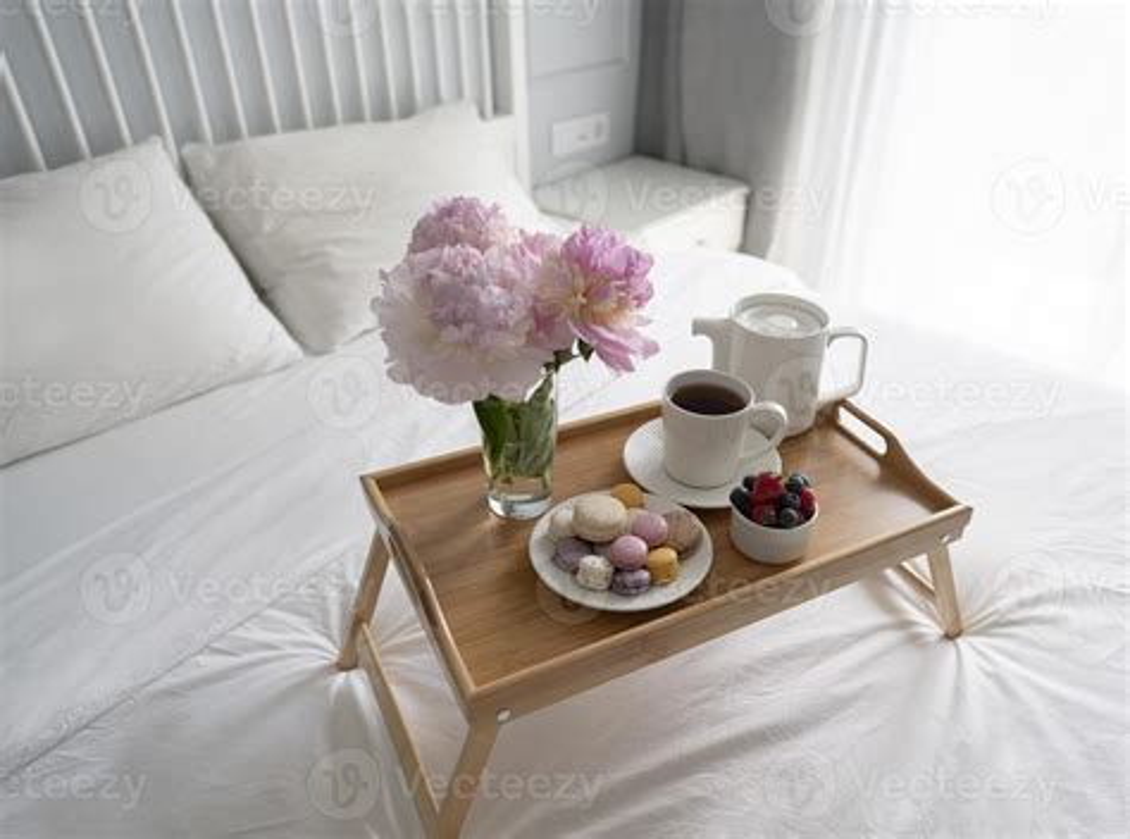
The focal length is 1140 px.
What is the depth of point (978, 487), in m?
1.39
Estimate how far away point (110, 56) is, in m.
1.68
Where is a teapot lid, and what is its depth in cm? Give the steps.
Location: (780, 315)
Endpoints: (735, 313), (826, 320)
Apparent size = sqrt((826 - 735)^2 + (320 - 313)^2) = 91 px
Actual size ≈ 10.0 cm
Distance from the camera = focal length * actual size / apparent size = 1140 * 10.0 / 91 = 125.3 cm
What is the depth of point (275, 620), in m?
1.22
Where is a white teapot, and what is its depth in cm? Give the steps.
Location: (780, 351)
Endpoints: (697, 318), (854, 394)
Apparent size = sqrt((854 - 697)^2 + (394 - 318)^2) = 174 px
Actual size ≈ 18.6 cm
Distance from the camera = focal length * actual size / apparent size = 1140 * 18.6 / 174 = 121.9 cm
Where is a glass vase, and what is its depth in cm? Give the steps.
Location: (520, 449)
Endpoints: (513, 518), (547, 370)
Apparent size = sqrt((547 - 513)^2 + (518 - 370)^2) = 152 px
Actual size ≈ 14.5 cm
Distance from the camera = focal length * actual size / apparent size = 1140 * 14.5 / 152 = 108.8 cm
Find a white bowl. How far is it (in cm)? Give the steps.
Location: (771, 539)
Endpoints: (730, 535), (806, 542)
Apparent size = sqrt((806 - 730)^2 + (542 - 535)^2) = 76 px
Actual size ≈ 7.2 cm
Distance from the camera = focal length * actual size / apparent size = 1140 * 7.2 / 76 = 108.0 cm
